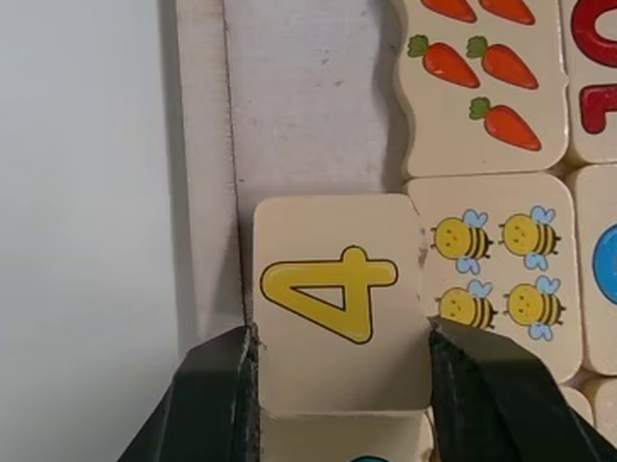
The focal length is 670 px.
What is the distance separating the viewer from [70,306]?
11.2cm

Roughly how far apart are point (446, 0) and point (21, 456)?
106 mm

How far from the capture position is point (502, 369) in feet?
0.25

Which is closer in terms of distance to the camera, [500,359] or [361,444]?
[500,359]

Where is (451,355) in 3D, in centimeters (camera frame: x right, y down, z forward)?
(1.9, 1.6, 8.7)

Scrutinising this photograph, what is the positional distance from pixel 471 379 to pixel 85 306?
6.6 cm

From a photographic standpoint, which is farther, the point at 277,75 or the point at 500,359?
the point at 277,75

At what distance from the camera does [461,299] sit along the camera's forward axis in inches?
4.38

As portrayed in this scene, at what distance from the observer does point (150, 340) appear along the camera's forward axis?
4.40 inches

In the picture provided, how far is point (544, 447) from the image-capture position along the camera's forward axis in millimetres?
66

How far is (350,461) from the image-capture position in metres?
0.11

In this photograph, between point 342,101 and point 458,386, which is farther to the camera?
point 342,101

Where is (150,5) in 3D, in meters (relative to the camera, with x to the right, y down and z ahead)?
(-0.028, -0.039, 0.118)

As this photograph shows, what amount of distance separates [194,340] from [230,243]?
0.69 inches

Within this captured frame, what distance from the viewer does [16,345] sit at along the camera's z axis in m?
0.11

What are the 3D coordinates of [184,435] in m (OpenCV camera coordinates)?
(-0.013, 0.021, 0.068)

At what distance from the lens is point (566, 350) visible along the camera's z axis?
0.365 feet

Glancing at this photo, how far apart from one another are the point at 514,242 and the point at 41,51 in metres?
0.09

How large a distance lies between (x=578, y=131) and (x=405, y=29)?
3.4cm

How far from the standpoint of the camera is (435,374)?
0.307 ft

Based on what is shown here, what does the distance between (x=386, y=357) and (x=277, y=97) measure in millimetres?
49
